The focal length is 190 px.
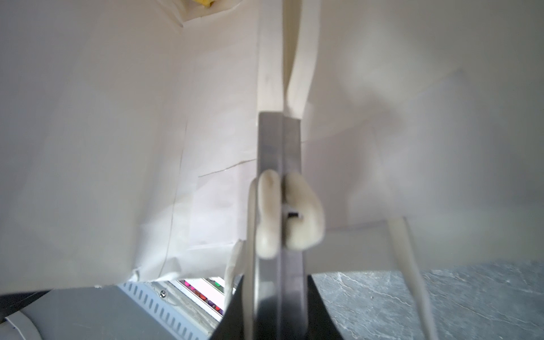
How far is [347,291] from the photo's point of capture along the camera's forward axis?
205 mm

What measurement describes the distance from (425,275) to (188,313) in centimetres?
30.3

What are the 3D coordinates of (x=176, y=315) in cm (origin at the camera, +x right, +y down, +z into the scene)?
(-14.5, 21.0, 28.2)

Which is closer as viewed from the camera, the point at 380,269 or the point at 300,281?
the point at 300,281

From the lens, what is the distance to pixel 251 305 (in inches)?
2.27

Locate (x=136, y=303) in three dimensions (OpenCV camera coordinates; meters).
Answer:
(-0.220, 0.207, 0.303)

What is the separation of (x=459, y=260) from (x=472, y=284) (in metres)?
0.02

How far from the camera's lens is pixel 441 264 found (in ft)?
0.58

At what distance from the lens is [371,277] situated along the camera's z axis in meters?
0.20

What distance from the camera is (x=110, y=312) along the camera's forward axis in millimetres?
325

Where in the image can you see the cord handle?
(232, 265)

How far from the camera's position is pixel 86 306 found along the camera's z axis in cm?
34.2

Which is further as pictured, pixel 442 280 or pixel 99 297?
pixel 99 297

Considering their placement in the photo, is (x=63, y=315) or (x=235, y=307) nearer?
(x=235, y=307)

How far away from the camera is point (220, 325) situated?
6.1cm

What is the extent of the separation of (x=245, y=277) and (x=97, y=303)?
445 mm

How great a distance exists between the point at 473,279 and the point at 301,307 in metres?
0.21

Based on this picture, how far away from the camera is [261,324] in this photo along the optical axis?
5.6 cm
